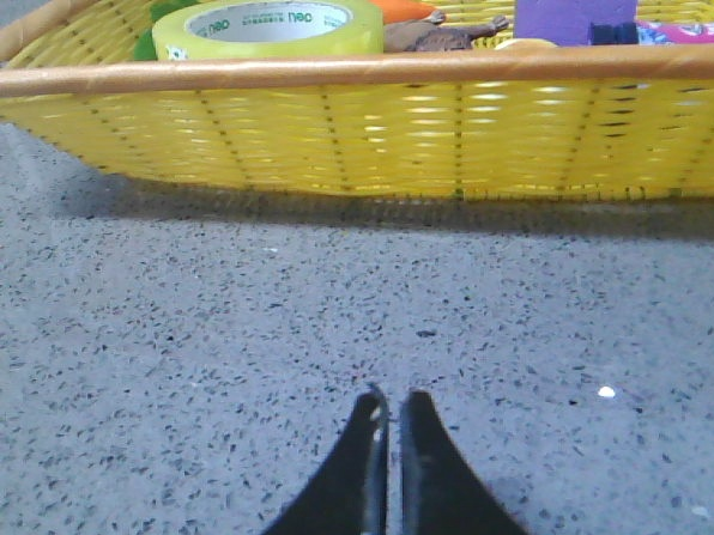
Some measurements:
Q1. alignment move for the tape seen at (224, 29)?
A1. Left by 84 mm, then up by 83 mm

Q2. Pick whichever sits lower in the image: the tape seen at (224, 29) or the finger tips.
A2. The finger tips

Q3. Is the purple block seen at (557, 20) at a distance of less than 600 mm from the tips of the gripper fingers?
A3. Yes

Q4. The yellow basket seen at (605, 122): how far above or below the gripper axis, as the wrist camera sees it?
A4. Up by 49 mm

